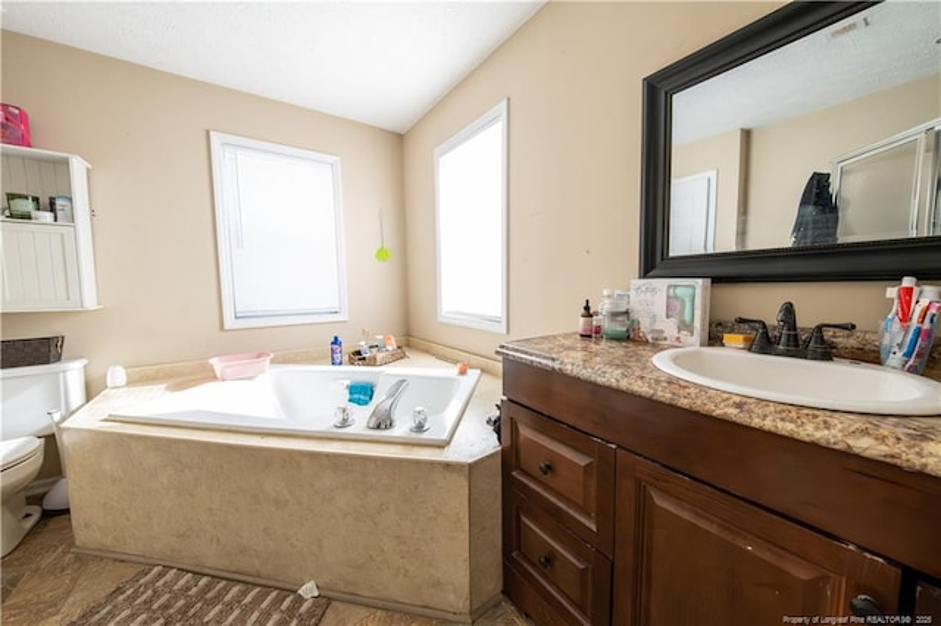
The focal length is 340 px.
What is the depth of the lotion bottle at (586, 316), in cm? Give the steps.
Edges: (586, 299), (586, 338)
Real size ≈ 14.4 cm
Apparent size = 338 − 299 = 39 px
Distance = focal length × real size / apparent size = 340 × 14.4 / 39 = 125.5 cm
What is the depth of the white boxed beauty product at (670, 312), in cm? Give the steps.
Edges: (630, 312), (710, 312)
Real size ≈ 25.4 cm
Apparent size = 710 − 630 = 80 px
Distance = focal length × real size / apparent size = 340 × 25.4 / 80 = 108.0 cm
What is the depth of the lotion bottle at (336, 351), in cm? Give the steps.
Edges: (335, 334), (336, 365)
Real size ≈ 21.0 cm
Apparent size = √((336 − 335)² + (365 − 334)²) = 31 px
Distance = focal length × real size / apparent size = 340 × 21.0 / 31 = 230.3 cm
